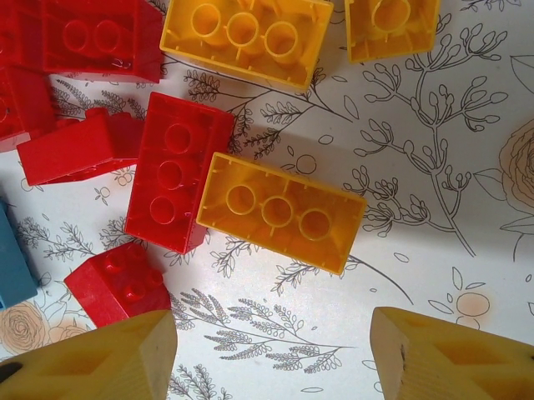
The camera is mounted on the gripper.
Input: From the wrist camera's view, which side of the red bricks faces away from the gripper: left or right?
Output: Left
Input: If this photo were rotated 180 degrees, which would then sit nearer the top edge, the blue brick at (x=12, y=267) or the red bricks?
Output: The blue brick
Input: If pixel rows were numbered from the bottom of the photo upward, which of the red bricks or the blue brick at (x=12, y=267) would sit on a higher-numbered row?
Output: The red bricks
